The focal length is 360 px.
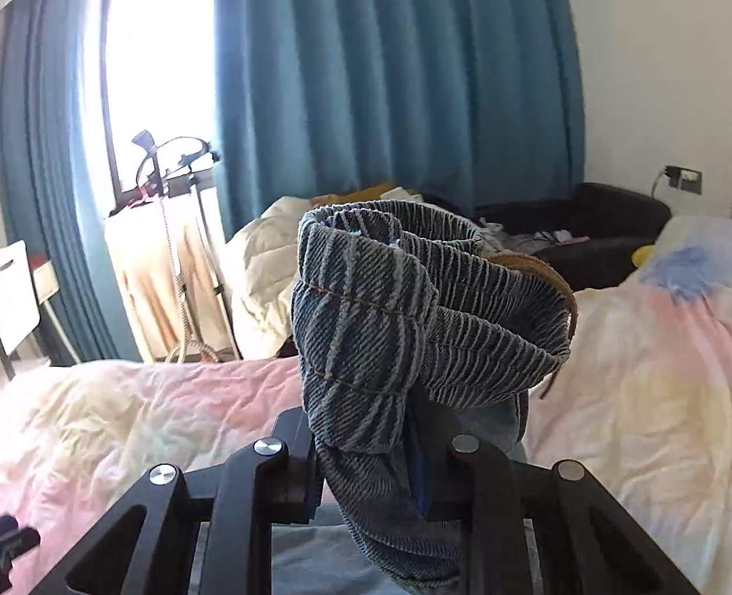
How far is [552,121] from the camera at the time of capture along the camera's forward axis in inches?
54.81

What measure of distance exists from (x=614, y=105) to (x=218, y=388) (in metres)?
1.81

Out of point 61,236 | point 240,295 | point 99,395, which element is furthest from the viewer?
point 61,236

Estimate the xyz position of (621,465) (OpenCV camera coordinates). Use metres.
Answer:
(0.314, 0.210, 0.317)

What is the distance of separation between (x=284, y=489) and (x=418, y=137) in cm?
149.1

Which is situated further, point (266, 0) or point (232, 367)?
point (266, 0)

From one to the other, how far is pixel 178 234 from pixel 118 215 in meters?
0.28

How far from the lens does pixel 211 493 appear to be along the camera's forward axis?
6.4 cm

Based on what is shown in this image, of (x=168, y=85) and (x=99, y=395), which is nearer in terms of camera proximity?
(x=99, y=395)

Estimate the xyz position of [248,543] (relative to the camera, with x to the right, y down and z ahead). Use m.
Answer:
(-0.020, 0.043, 0.049)

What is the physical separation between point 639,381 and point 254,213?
1.38m

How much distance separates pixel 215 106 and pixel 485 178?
120.2cm

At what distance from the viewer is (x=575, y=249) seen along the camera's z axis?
0.92m

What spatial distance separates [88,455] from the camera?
1.133ft

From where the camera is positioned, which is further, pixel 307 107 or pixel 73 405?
pixel 307 107

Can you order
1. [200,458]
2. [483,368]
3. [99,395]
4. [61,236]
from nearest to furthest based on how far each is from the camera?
[483,368]
[200,458]
[99,395]
[61,236]

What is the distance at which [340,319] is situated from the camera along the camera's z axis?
78mm

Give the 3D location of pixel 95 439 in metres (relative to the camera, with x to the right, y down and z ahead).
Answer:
(-0.389, 0.208, 0.370)

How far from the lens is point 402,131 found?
135.1 cm

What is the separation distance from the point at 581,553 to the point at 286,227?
1.20 metres

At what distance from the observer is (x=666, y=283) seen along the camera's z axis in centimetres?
62.7

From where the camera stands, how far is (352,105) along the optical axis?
4.194ft

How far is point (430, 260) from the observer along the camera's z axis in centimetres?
10.3
